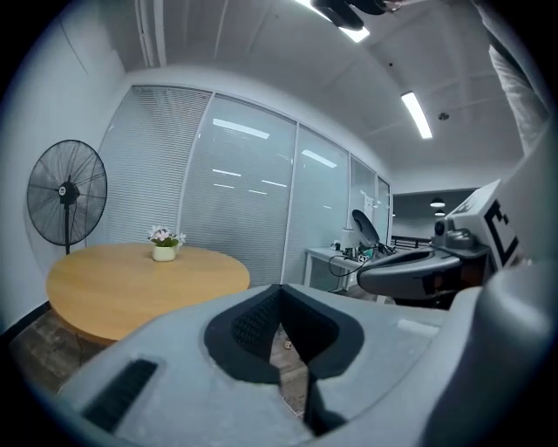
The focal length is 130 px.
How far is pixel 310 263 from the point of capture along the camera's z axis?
1.56 meters

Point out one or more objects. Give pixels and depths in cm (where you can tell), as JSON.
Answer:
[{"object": "small flower pot", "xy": [164, 245], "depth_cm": 57.0}, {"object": "standing fan", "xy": [66, 195]}]

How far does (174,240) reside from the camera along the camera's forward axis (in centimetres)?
59.8

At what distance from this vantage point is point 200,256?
78.7 centimetres

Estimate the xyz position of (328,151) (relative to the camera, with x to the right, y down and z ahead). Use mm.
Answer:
(749, -1020, 1791)

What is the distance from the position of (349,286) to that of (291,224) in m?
1.69

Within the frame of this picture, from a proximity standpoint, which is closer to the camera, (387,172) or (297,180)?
(297,180)

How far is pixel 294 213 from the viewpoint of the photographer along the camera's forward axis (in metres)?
1.52

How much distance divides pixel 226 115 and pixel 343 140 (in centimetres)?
193.9

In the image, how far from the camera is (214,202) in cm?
114.3

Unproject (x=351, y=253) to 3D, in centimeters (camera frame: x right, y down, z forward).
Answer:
(69.0, 32.7, 112.6)

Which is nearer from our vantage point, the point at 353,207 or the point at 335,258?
the point at 335,258

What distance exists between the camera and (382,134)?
7.532 ft

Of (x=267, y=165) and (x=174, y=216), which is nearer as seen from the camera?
(x=174, y=216)

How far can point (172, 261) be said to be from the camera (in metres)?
0.59

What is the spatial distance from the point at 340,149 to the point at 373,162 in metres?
1.26

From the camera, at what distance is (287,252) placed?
1491 mm

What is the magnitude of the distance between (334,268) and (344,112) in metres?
2.93
